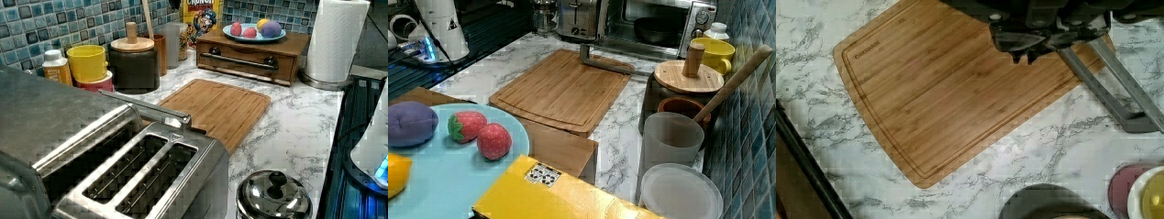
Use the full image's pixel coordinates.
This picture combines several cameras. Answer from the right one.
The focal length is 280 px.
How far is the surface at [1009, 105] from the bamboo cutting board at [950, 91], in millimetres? Roughly 100 millimeters.
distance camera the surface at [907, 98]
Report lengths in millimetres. 474 millimeters from the camera.
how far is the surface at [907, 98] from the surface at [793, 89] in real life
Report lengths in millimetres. Around 204 millimeters, point to point.
